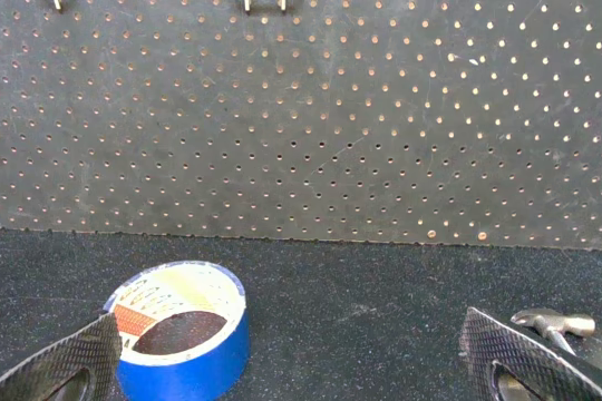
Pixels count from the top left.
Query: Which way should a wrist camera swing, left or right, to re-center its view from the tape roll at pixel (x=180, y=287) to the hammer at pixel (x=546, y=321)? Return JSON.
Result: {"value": "right"}
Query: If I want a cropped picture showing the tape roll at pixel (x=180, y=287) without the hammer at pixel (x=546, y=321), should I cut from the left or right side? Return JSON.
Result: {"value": "right"}
